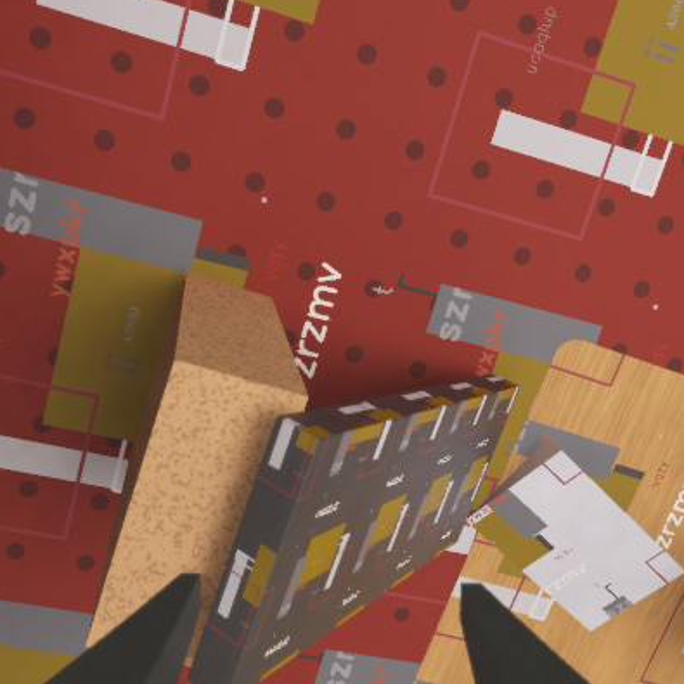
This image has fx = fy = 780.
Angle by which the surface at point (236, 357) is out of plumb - 0 degrees
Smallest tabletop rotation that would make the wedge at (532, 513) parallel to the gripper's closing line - 43 degrees
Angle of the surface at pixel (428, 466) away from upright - 41 degrees
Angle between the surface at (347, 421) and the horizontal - 89 degrees
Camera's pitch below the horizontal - 72 degrees
